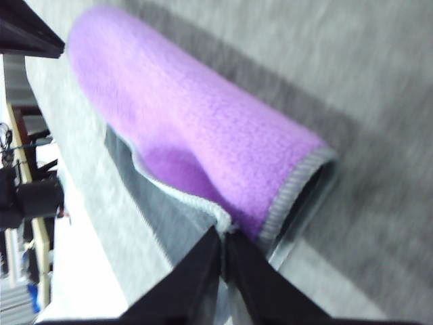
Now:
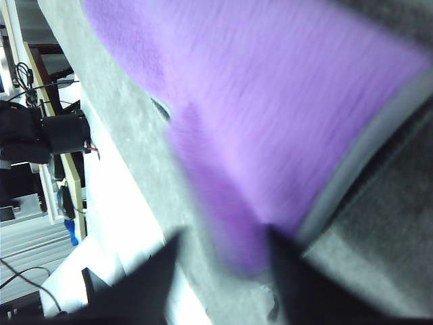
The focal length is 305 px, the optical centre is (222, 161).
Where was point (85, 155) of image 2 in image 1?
[57, 220]
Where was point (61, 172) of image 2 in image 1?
[29, 234]
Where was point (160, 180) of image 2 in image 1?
[126, 251]
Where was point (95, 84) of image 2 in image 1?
[74, 156]
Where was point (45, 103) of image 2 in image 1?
[22, 164]
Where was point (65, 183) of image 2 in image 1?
[33, 246]
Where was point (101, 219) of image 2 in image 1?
[67, 286]
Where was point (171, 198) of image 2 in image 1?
[135, 269]
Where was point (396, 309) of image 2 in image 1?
out of view
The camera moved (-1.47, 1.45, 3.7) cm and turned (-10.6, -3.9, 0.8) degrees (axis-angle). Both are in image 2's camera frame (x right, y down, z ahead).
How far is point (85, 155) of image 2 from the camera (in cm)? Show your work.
In image 1: (57, 220)
Lens distortion: small
Corrected for the turn = (57, 220) rotated by (10.6, 3.9, -0.8) degrees = (86, 164)
Disparity in y = 164 - 155 = 9 px, too small to triangulate
Depth by eye ≈ 56.9 cm
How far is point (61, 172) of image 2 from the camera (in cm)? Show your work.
In image 1: (29, 234)
Lens distortion: small
Corrected for the turn = (29, 234) rotated by (10.6, 3.9, -0.8) degrees = (62, 177)
Disparity in y = 177 - 172 = 5 px, too small to triangulate
Depth by eye ≈ 90.6 cm
